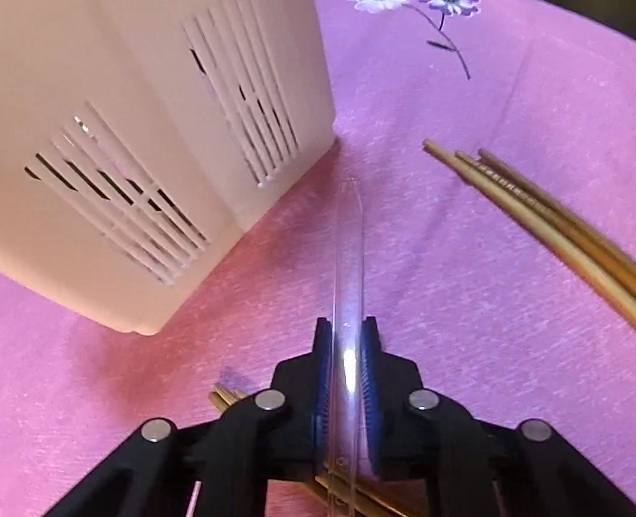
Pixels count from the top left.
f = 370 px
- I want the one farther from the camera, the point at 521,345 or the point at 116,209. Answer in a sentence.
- As for the point at 521,345 and the point at 116,209, the farther away is the point at 521,345.
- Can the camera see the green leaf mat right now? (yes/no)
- No
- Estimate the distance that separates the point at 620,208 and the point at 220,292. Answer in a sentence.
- The point at 620,208 and the point at 220,292 sit about 18.7cm from each other.
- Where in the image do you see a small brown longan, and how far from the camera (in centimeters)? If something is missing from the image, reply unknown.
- unknown
